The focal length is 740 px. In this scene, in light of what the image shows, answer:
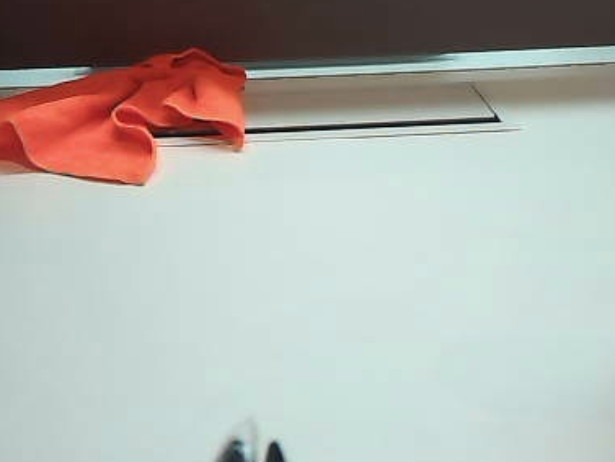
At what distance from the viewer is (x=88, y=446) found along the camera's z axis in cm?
32.1

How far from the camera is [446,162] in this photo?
0.546 m

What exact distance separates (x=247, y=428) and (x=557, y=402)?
137 millimetres

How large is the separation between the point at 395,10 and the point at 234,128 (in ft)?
0.696

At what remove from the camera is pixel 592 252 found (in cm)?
43.8

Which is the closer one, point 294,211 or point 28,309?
point 28,309

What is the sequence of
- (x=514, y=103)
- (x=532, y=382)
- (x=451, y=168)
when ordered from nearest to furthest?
(x=532, y=382) < (x=451, y=168) < (x=514, y=103)

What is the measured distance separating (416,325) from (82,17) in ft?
1.476

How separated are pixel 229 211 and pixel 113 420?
0.611 ft

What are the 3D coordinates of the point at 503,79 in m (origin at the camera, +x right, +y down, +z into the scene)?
(0.189, -0.146, 0.701)

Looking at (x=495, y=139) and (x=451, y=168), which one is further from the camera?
(x=495, y=139)

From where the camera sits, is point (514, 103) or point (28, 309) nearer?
point (28, 309)

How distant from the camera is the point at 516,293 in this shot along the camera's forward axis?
15.97 inches

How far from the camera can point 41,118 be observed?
1.867ft

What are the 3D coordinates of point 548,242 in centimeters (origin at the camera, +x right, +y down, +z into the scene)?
(14.6, 0.7, 44.8)

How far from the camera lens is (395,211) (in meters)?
0.484

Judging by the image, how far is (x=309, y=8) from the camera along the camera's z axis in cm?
66.9

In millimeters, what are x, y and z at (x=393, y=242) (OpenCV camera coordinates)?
(53, 7, 452)

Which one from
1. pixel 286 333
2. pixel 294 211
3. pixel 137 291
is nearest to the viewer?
pixel 286 333

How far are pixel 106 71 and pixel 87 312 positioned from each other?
1.170ft

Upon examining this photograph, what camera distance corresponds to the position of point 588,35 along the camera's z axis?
2.301ft

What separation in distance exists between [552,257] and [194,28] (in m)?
0.398

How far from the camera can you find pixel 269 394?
1.130ft
